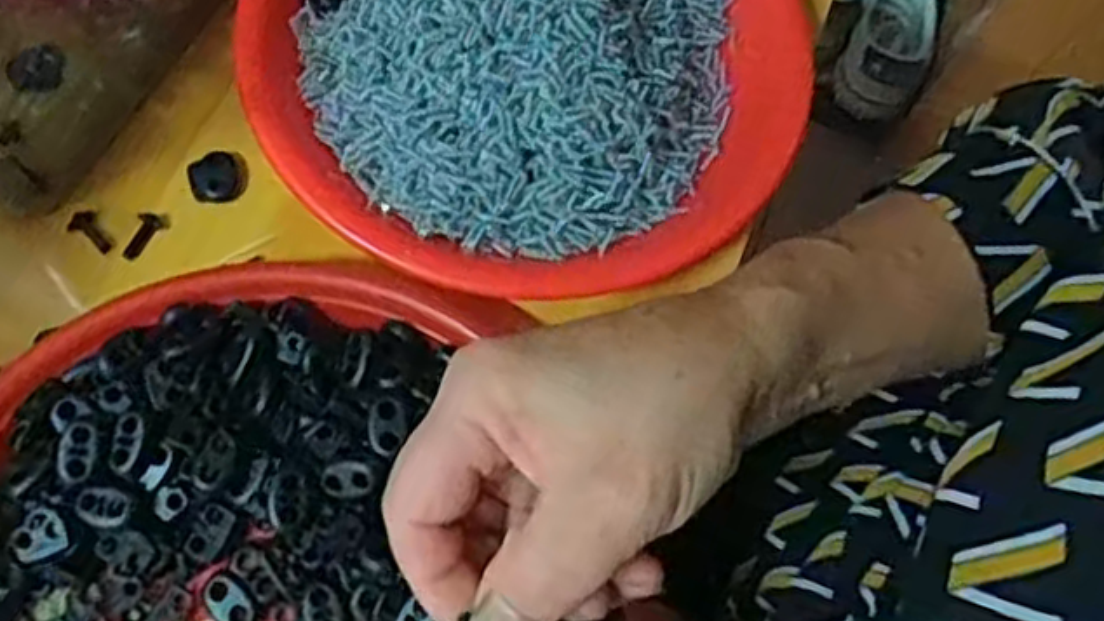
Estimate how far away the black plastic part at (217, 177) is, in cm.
41.0
